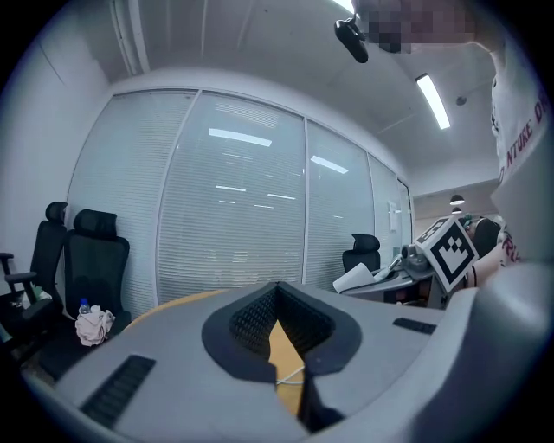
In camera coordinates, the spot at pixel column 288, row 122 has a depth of 109.2 centimetres.
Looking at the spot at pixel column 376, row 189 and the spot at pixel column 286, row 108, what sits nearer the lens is the spot at pixel column 286, row 108.
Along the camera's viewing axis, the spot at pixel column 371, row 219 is 138.8 centimetres out.
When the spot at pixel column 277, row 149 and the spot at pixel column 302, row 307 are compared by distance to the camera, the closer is the spot at pixel column 302, row 307.
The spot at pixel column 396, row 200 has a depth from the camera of 179.4 centimetres.
